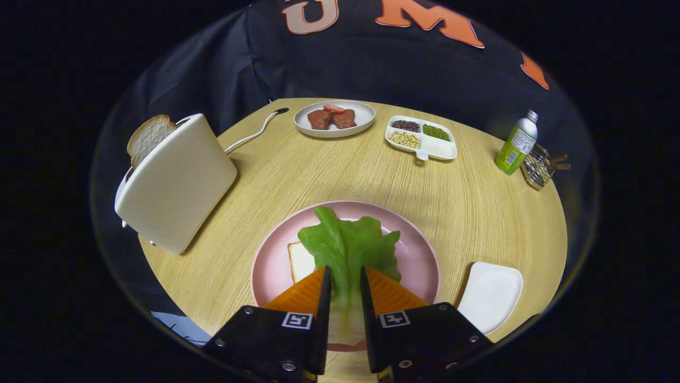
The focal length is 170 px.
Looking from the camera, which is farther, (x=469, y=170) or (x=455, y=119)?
(x=455, y=119)

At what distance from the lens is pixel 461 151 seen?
33.1 cm

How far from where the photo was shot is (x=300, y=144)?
14.19 inches

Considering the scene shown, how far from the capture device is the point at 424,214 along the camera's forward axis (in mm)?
235

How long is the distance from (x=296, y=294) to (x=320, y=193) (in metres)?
0.19

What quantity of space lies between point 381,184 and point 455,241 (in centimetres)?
15.4

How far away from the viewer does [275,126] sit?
1.411 feet

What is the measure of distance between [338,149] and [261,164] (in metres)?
0.16

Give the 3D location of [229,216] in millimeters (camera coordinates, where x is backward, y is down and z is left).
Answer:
(-244, 35, 194)

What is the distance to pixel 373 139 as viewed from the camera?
0.36 meters

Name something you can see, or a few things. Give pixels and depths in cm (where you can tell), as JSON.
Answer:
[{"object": "green bottle", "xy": [516, 143]}, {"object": "pink plate", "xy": [270, 266], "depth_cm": 18.2}, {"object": "round wooden table", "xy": [329, 170], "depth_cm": 30.2}, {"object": "white tray", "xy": [492, 296]}, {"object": "leafy greens", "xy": [348, 247], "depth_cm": 15.1}, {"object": "small wire basket", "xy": [539, 166]}]

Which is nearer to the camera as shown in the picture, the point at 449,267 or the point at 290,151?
the point at 449,267

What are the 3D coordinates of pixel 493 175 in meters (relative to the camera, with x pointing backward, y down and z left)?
(-0.277, -0.057, -0.327)

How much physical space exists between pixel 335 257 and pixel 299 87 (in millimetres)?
936

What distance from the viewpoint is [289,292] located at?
9.6 centimetres

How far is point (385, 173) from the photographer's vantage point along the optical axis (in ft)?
0.96

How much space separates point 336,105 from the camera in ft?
1.49

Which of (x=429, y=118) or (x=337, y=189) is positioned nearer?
(x=337, y=189)
